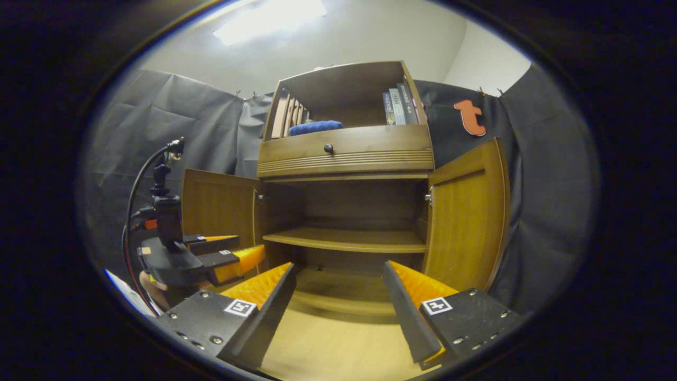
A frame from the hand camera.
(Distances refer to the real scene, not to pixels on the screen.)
> Report the point-to-point distance between pixel 458,98 and pixel 390,150. Tell me briefly.
~79.5 cm
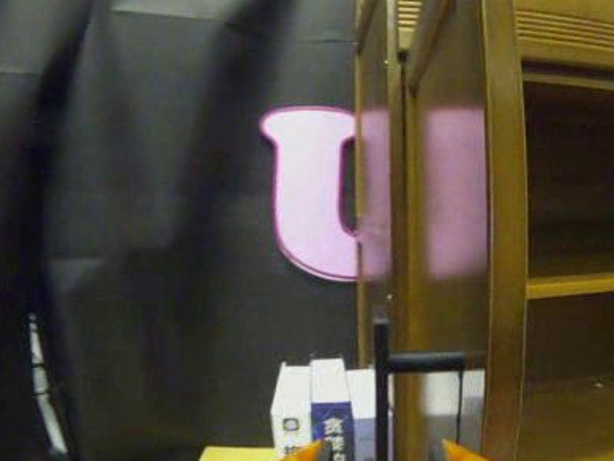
> Report the point-to-point distance between pixel 120,302 and pixel 150,70. Tell me briefly.
~35.3 cm
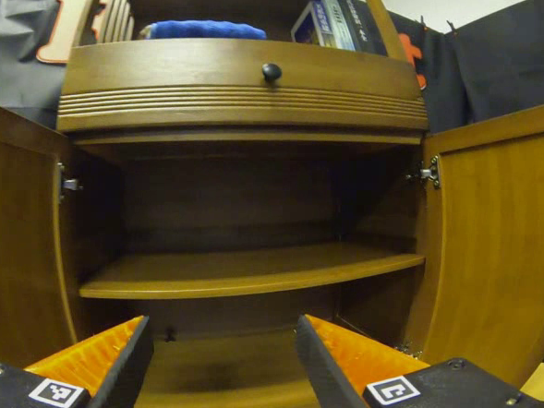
> Report the point-to-point distance between pixel 341,257 and pixel 163,54. Tell me briefly.
~44.9 cm
